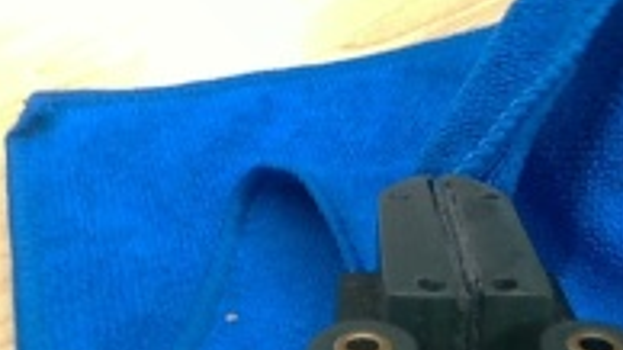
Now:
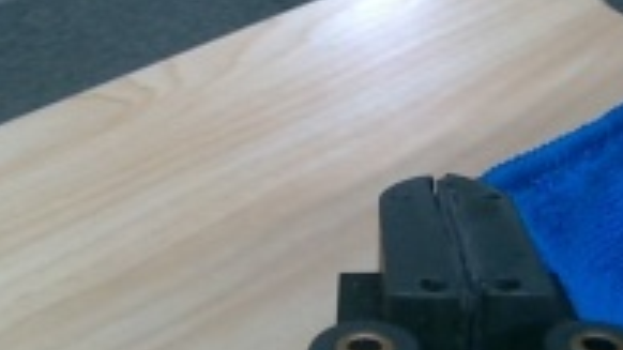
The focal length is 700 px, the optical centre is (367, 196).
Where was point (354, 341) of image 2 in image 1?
on the gripper
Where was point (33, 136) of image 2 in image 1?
out of view
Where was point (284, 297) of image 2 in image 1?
out of view
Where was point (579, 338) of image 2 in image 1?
on the gripper
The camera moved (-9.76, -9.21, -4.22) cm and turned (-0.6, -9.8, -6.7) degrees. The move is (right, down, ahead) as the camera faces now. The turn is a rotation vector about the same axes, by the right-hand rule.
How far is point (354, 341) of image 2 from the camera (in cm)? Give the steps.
Match in image 1: it moves with the camera, so can't triangulate
Depth ≈ 7.5 cm
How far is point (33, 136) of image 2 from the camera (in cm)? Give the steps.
Match in image 1: out of view, so can't triangulate
Depth ≈ 30.2 cm
